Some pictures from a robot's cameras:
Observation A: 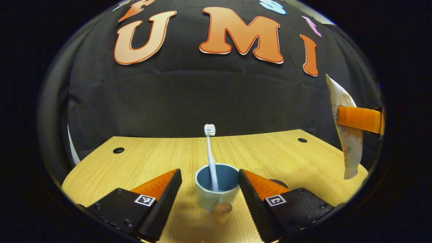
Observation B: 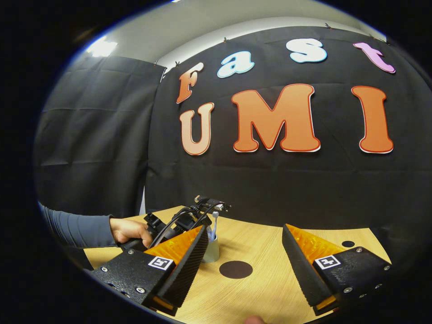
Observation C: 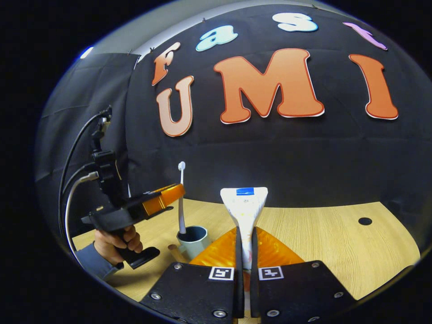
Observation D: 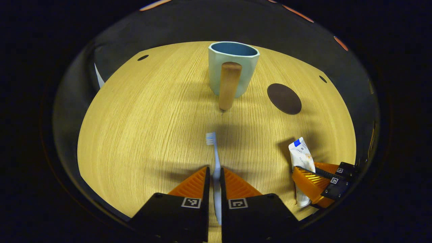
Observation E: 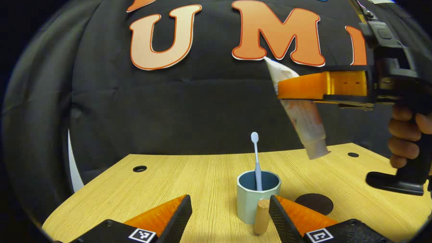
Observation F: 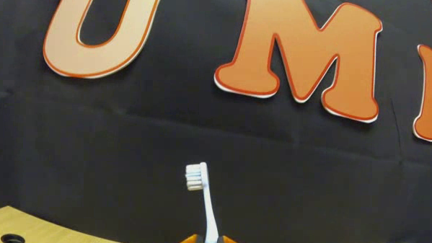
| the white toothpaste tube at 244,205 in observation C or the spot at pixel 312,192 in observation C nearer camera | the white toothpaste tube at 244,205 in observation C |
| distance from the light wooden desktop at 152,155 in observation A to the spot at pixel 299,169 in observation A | 52.5 centimetres |
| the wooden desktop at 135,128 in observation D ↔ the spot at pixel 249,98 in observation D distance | 24.2 centimetres |
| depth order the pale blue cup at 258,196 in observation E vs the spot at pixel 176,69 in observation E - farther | the spot at pixel 176,69 in observation E |
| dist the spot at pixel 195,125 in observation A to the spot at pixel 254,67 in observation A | 38.1 centimetres |
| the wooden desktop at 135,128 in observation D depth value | 17.2 centimetres |
